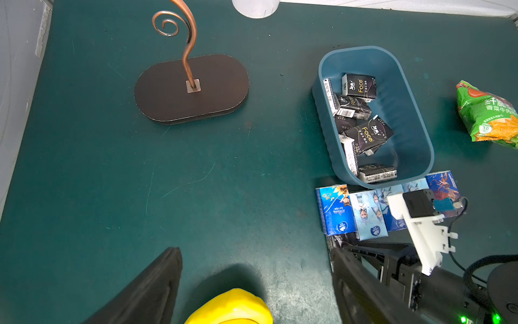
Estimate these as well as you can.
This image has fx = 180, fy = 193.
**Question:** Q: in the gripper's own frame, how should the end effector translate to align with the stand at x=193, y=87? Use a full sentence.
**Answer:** For the TCP to aim directly at the stand at x=193, y=87, the required in-plane correction is 0.12 metres to the left and 0.04 metres up.

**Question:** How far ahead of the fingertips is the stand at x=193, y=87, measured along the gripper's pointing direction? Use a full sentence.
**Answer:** The stand at x=193, y=87 lies ahead of the gripper tips, along the gripper axis, by 0.30 metres.

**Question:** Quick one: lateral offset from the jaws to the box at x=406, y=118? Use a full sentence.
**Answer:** Relative to the jaws, the side-to-side position of the box at x=406, y=118 is 0.27 metres to the right.

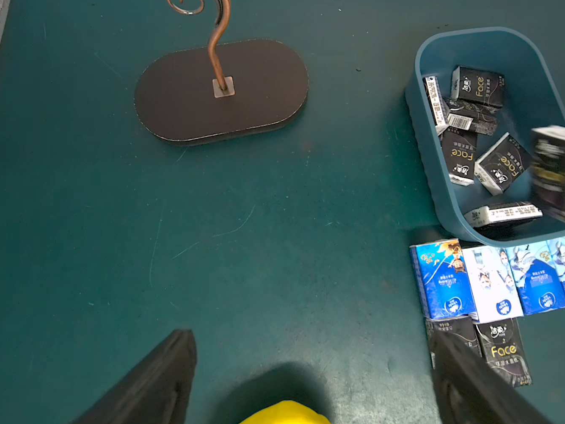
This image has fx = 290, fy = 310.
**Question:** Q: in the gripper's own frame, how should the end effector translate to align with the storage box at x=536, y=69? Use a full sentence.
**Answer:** For the TCP to aim directly at the storage box at x=536, y=69, the required in-plane correction is 0.26 metres to the right and 0.05 metres up.

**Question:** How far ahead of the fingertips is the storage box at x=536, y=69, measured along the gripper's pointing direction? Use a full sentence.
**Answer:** The storage box at x=536, y=69 lies ahead of the gripper tips, along the gripper axis, by 0.29 metres.

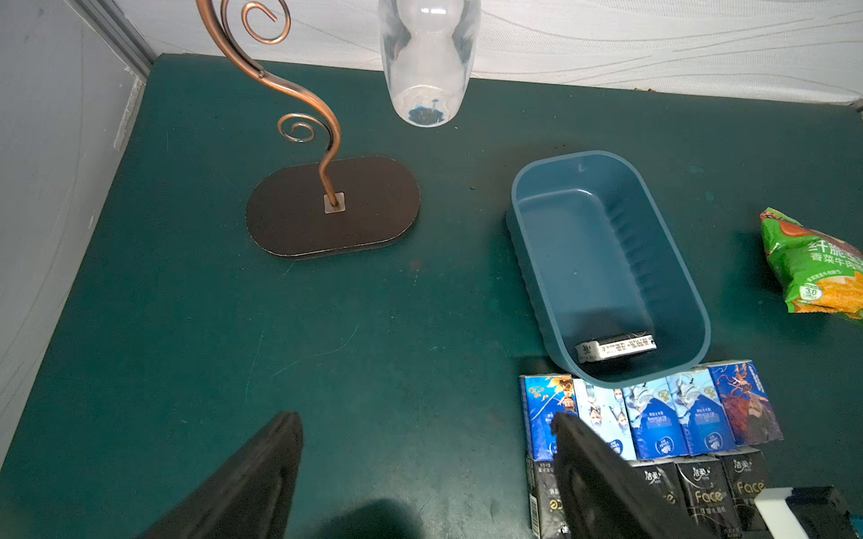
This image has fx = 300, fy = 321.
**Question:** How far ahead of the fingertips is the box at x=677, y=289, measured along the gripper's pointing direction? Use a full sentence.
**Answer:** The box at x=677, y=289 lies ahead of the gripper tips, along the gripper axis, by 0.21 metres.

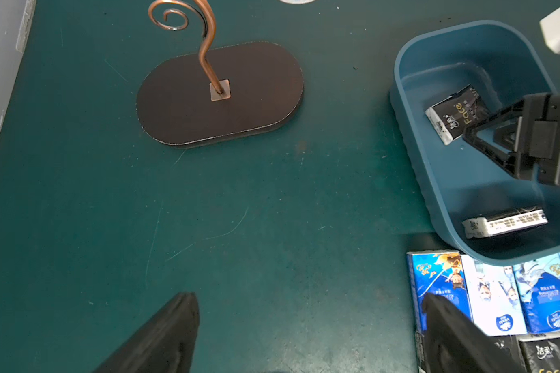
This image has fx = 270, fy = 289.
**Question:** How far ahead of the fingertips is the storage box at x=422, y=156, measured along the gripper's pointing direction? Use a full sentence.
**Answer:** The storage box at x=422, y=156 lies ahead of the gripper tips, along the gripper axis, by 0.19 metres.

